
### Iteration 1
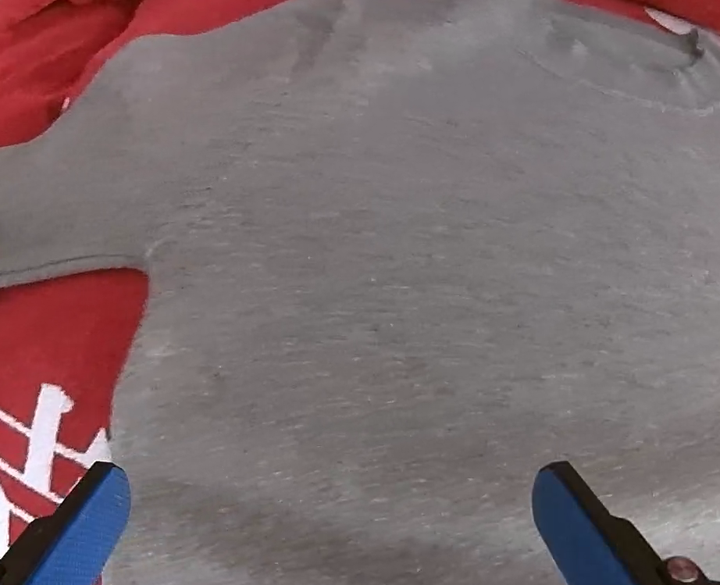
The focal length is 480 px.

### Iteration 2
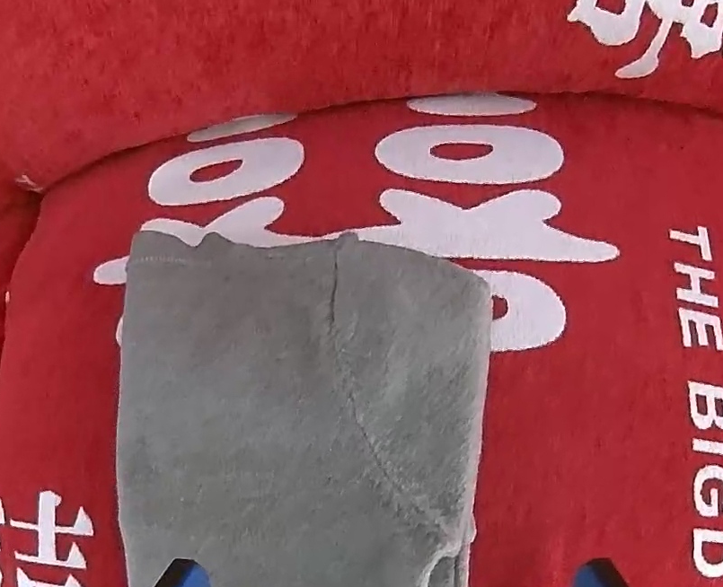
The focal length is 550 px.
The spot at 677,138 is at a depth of 40 centimetres.
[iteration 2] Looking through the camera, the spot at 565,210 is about 38 centimetres away.
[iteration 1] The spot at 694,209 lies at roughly 19 centimetres from the camera.
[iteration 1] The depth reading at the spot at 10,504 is 19 centimetres.
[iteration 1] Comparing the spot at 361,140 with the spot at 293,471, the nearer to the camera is the spot at 293,471.
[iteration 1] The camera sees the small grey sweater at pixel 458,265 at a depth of 19 centimetres.
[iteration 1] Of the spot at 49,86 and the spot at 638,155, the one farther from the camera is the spot at 49,86.
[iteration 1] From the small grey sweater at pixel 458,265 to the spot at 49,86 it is 34 centimetres.
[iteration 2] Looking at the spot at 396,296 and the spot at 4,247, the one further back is the spot at 4,247.
